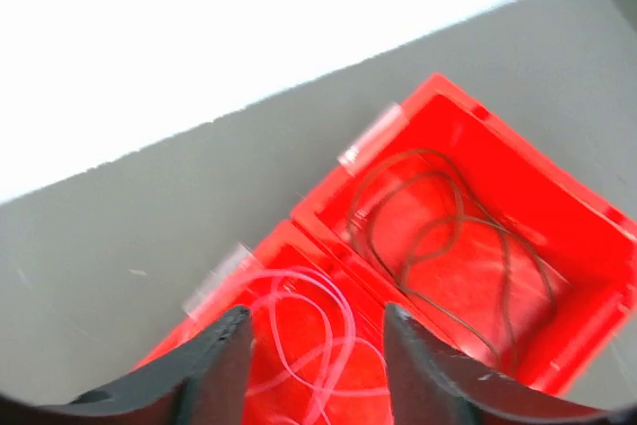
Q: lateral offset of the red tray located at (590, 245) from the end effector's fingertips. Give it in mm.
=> right by 164
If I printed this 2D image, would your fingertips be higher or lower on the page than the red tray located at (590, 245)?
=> lower
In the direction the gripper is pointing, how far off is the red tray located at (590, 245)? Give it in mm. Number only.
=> 94
